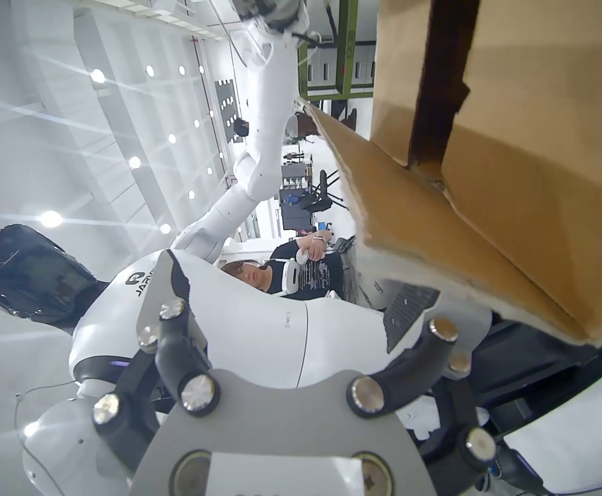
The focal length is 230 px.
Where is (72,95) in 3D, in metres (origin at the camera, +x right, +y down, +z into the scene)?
(-3.510, -2.345, 3.255)

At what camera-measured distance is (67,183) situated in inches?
130.95

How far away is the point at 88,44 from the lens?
3.36 meters

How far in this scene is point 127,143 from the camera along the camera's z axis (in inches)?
165.17

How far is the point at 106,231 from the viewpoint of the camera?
3.96 m

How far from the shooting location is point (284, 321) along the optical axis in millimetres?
452

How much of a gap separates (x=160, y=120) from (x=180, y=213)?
2110mm

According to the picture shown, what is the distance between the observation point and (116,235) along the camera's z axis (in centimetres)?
414.0

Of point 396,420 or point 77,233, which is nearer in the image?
point 396,420

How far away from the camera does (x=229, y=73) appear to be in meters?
5.67

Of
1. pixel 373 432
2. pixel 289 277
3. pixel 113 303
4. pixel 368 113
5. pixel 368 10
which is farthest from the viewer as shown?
pixel 368 113

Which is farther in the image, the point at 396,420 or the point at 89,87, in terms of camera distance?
the point at 89,87

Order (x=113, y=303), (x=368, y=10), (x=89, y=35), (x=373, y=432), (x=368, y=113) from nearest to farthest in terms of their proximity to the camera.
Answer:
1. (x=373, y=432)
2. (x=113, y=303)
3. (x=368, y=10)
4. (x=368, y=113)
5. (x=89, y=35)

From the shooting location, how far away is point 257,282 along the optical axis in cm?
105.5

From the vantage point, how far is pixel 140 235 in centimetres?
459.4

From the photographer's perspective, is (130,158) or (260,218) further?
(260,218)

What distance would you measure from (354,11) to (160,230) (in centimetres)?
513.9

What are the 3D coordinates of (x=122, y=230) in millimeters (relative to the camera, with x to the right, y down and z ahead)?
(-3276, -201, 4245)

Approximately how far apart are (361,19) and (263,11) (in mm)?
1896

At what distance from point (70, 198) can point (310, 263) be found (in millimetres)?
4315

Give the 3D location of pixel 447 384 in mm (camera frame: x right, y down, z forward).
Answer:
(52, 48, 71)

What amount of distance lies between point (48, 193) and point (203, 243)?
427.3 centimetres

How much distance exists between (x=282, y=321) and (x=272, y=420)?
0.42 m
